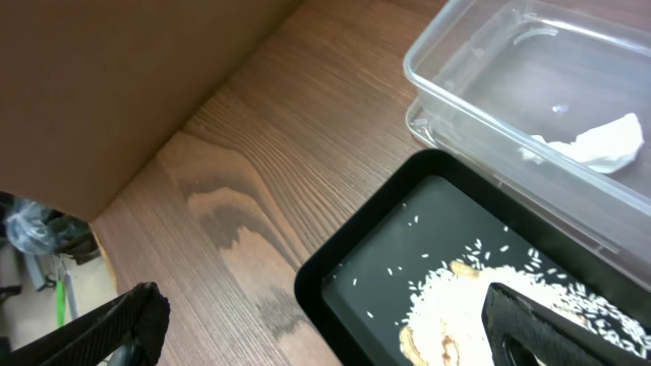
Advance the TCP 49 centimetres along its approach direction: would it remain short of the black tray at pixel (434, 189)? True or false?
false
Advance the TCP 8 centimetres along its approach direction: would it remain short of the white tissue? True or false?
true
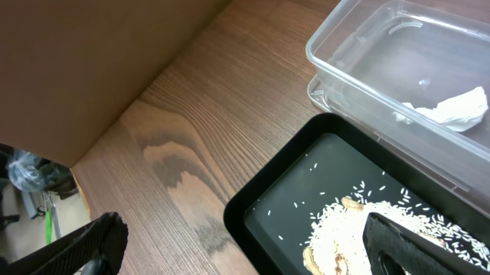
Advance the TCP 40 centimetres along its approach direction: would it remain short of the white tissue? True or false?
false
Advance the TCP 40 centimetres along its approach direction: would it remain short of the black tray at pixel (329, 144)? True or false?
false
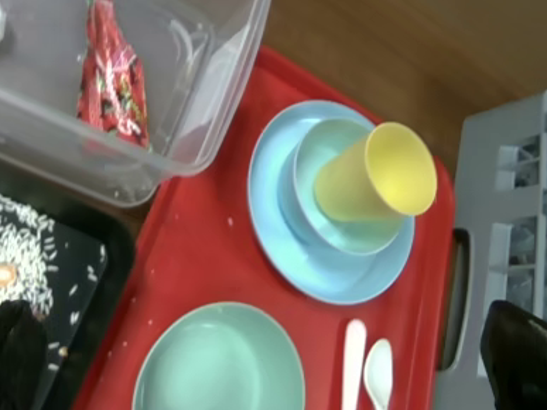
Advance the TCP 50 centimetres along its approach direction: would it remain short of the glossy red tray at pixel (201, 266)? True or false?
false
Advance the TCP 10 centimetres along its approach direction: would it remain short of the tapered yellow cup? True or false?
true
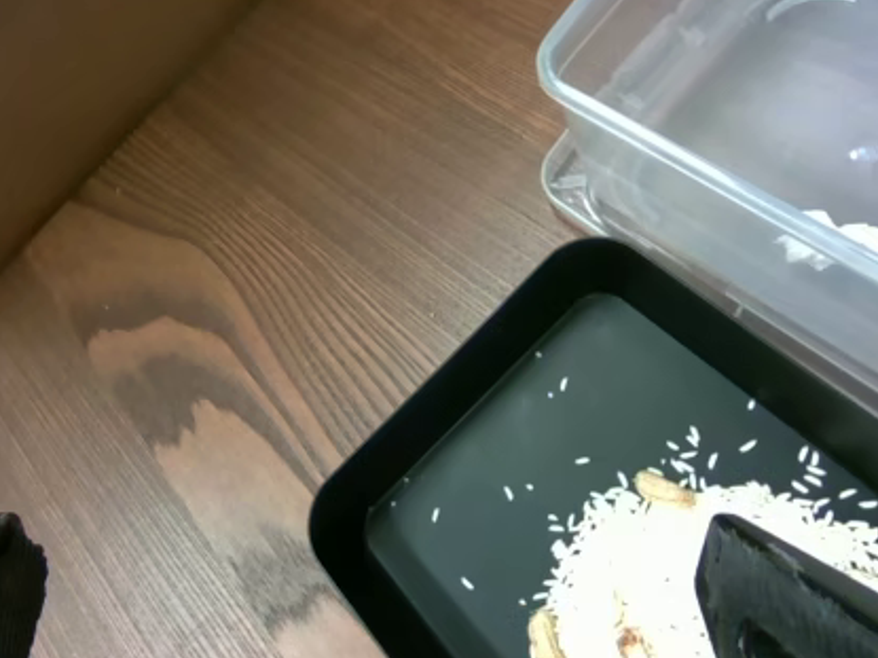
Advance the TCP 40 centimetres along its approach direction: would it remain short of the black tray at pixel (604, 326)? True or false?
false
